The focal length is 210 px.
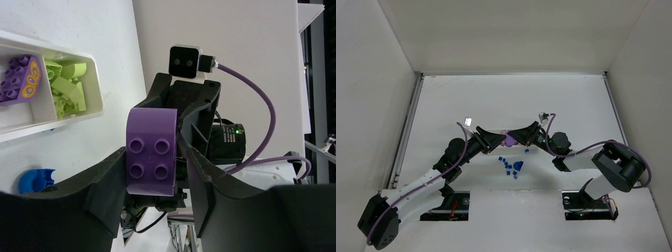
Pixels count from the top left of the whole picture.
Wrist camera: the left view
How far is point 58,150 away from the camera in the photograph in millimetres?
320

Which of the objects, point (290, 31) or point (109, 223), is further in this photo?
point (290, 31)

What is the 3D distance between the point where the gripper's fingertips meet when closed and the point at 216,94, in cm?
12.0

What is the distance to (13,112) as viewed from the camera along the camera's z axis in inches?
9.84

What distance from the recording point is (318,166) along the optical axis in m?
3.24

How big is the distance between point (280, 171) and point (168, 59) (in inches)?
21.78

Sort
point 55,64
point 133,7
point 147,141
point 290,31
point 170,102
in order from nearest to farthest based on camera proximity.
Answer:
point 147,141 → point 170,102 → point 55,64 → point 290,31 → point 133,7

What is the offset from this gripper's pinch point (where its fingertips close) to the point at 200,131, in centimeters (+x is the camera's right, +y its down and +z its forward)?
(4.2, -1.4, 8.8)

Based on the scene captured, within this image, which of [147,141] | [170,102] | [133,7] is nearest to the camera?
[147,141]

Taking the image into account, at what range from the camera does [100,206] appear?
0.08 meters

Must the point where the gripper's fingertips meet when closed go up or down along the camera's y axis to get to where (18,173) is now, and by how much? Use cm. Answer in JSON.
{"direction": "down", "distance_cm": 3.9}

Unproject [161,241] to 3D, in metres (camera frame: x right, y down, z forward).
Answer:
(-0.029, 0.402, 0.730)

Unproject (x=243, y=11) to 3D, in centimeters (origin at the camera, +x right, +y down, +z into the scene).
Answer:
(25.2, -39.7, 68.5)

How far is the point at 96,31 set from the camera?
46.5 centimetres

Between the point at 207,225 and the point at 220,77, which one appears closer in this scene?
the point at 207,225

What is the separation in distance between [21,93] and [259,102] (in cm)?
70.3

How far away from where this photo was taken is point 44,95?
0.864 feet

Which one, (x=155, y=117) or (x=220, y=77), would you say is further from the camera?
(x=220, y=77)

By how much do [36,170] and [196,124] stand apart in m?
0.22

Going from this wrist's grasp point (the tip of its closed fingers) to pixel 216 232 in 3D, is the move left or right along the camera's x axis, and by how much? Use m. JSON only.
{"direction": "right", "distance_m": 0.022}

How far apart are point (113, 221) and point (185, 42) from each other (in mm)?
740

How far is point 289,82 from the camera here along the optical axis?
70.0cm

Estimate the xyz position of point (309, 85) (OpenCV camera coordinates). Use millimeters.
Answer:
(2129, -652, 3068)

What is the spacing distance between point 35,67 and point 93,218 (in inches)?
9.62

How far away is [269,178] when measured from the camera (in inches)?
15.07

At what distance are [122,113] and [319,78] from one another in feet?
11.45

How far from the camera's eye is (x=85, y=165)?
1.246 feet
